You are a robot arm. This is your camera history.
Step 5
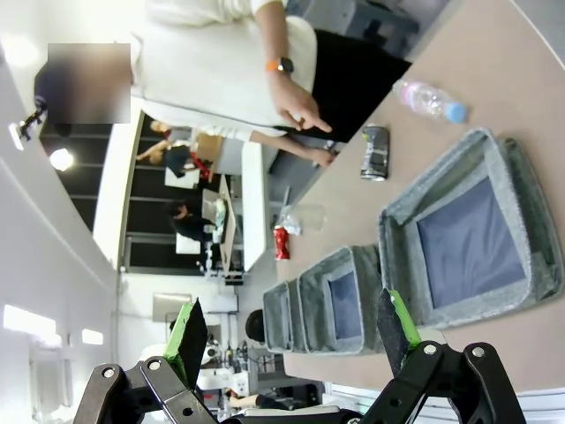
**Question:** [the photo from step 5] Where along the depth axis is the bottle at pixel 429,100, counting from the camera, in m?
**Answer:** 0.48 m

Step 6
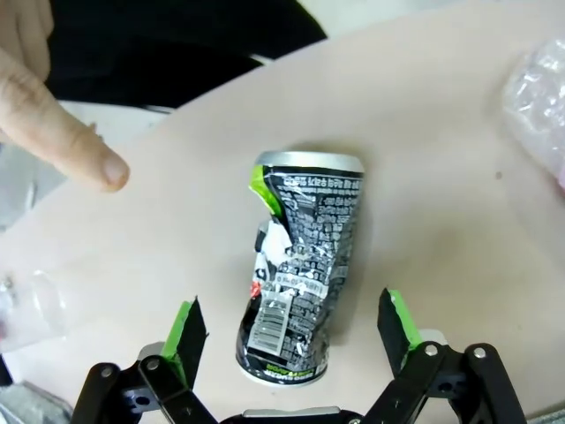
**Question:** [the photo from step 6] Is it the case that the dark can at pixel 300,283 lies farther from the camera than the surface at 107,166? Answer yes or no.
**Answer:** Yes

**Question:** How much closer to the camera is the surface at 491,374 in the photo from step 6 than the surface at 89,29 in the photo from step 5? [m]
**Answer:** 2.89 m

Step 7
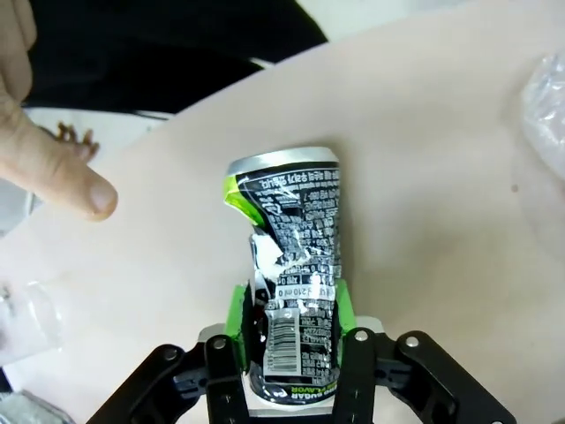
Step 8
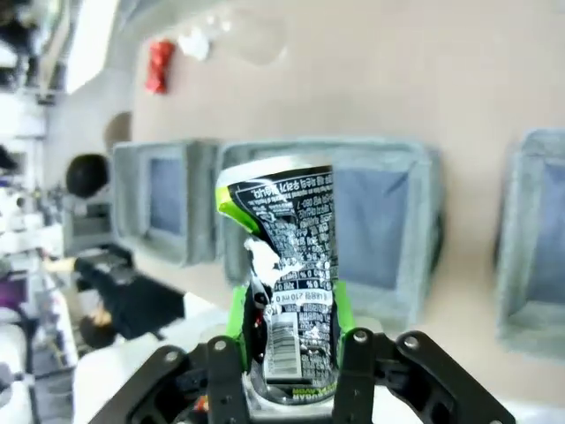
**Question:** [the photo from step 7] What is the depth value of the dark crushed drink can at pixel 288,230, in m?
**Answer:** 0.13 m

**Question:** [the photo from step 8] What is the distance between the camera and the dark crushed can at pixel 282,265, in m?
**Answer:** 0.13 m

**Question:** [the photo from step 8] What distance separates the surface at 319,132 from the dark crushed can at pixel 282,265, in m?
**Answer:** 0.35 m

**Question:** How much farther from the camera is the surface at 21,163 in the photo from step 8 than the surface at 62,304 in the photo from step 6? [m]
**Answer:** 3.42 m

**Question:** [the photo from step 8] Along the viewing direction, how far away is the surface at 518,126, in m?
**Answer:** 0.28 m

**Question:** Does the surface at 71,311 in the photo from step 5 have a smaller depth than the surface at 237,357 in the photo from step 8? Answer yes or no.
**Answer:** No

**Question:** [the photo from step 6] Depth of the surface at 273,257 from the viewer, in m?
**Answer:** 0.14 m

